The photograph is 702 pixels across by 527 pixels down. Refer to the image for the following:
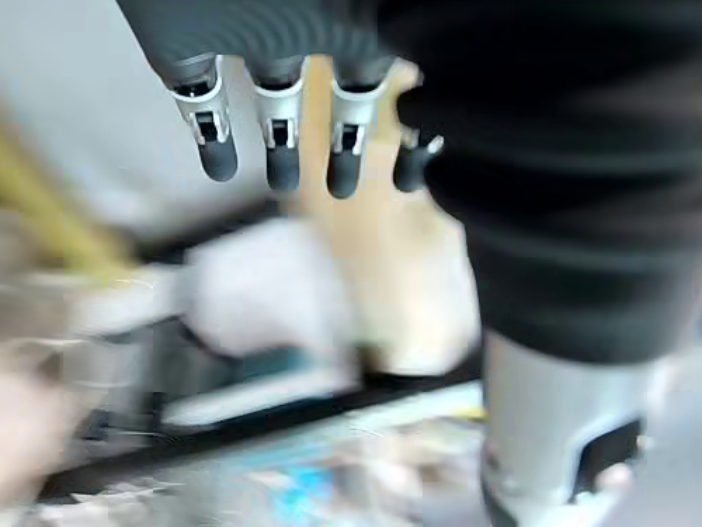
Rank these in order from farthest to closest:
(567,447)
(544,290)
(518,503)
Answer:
(518,503) > (567,447) > (544,290)

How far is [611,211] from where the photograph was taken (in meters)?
0.051

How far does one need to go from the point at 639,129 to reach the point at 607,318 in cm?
2.6

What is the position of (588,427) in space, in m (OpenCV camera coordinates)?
(0.043, 0.030, 0.080)

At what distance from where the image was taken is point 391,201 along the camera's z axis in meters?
0.294

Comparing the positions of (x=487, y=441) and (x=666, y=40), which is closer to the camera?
(x=666, y=40)

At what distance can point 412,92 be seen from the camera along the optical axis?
0.067 metres

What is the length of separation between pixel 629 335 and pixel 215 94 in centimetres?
11.9

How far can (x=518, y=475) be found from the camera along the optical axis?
12.0 cm

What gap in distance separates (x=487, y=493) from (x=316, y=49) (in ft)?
0.445

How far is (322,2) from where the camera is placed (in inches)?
2.49

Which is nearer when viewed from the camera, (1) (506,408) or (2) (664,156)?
(2) (664,156)

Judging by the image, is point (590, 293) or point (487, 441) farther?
point (487, 441)

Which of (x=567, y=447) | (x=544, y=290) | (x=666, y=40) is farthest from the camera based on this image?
(x=567, y=447)

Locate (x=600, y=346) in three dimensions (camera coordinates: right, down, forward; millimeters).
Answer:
(36, 12, 63)

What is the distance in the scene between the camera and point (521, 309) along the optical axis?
0.222ft

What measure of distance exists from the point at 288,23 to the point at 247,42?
0.011 m

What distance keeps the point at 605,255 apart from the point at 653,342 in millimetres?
19

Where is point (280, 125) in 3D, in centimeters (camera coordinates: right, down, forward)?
(-2.3, -4.5, 14.2)

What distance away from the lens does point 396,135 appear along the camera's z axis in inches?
10.60

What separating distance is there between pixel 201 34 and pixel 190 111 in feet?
0.242

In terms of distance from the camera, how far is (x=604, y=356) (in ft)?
0.210

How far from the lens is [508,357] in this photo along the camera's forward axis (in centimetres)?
7.6
